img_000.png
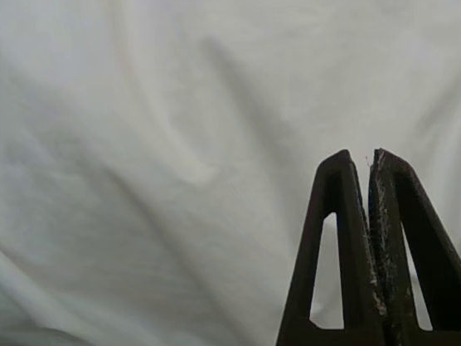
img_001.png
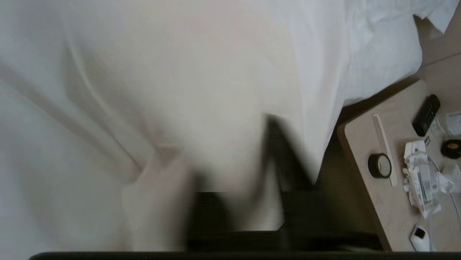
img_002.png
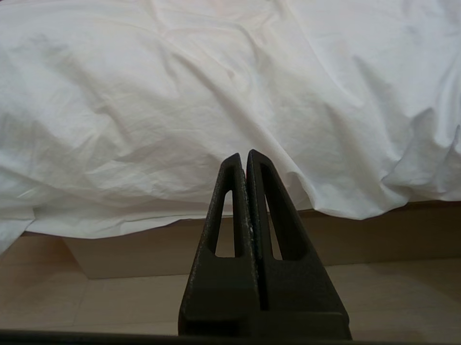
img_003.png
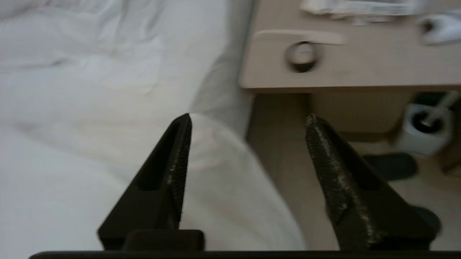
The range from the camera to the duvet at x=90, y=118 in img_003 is 34.4 centimetres.
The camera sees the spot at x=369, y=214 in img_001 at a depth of 55.4 centimetres.
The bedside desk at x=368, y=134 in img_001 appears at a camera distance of 56.4 centimetres.
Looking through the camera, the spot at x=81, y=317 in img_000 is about 32.1 centimetres away.
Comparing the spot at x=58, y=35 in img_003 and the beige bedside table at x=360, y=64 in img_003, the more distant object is the spot at x=58, y=35 in img_003.
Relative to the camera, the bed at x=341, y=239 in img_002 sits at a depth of 78.6 centimetres.
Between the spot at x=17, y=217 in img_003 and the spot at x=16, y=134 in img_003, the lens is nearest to the spot at x=17, y=217 in img_003.
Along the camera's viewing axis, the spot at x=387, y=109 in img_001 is 63.1 centimetres out.
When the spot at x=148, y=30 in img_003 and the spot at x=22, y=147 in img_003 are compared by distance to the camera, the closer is the spot at x=22, y=147 in img_003.
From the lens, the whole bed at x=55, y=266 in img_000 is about 31.3 centimetres away.
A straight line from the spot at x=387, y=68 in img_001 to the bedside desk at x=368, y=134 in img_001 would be 15.7 centimetres long.
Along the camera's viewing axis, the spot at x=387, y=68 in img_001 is 53.4 centimetres out.
